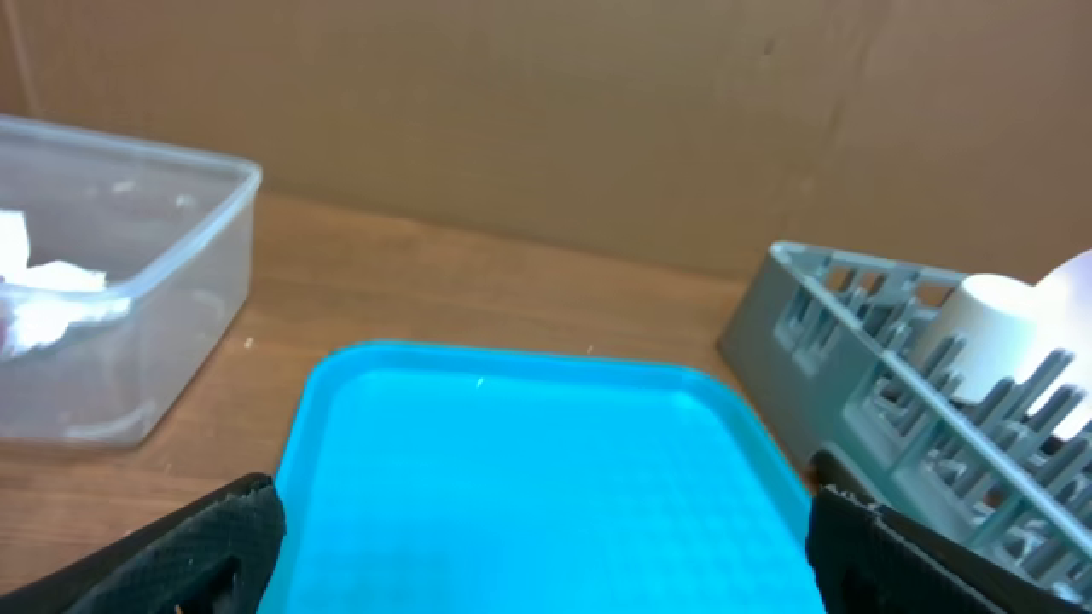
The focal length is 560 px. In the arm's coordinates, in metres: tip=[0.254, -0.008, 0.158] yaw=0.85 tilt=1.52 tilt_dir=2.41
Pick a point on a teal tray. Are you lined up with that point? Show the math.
Teal tray: pixel (531, 461)
Going straight down, the gripper lands: below the image
Gap right in the image ≈ 0.028 m
Gap up in the image ≈ 0.176 m
Image right, in the arm's axes = (cos(yaw), sin(yaw)) = (cos(0.85), sin(0.85)) = (0.660, 0.751)
Image up, in the arm's axes = (-sin(yaw), cos(yaw)) = (-0.751, 0.660)
Move = gap right × image right + gap up × image up = 0.028 × (0.660, 0.751) + 0.176 × (-0.751, 0.660) = (-0.114, 0.137) m
Goal = tip + move = (0.254, -0.008) + (-0.114, 0.137) = (0.140, 0.129) m
Distance to move = √((-0.114)² + 0.137²) = 0.178 m
Lined up (within 0.02 m)? 0.178 ≥ 0.02, so no
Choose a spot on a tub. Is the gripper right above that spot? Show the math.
Tub: pixel (118, 292)
Going straight down, the gripper lands: below the image
Gap right in the image ≈ -0.168 m
Gap up in the image ≈ 0.135 m
Image right, in the arm's axes = (cos(yaw), sin(yaw)) = (cos(0.85), sin(0.85)) = (0.660, 0.751)
Image up, in the arm's axes = (-sin(yaw), cos(yaw)) = (-0.751, 0.660)
Move = gap right × image right + gap up × image up = -0.168 × (0.660, 0.751) + 0.135 × (-0.751, 0.660) = (-0.212, -0.037) m
Goal = tip + move = (0.254, -0.008) + (-0.212, -0.037) = (0.042, -0.045) m
Distance to move = √((-0.212)² + (-0.037)²) = 0.215 m
Lined up (within 0.02 m)? 0.215 ≥ 0.02, so no
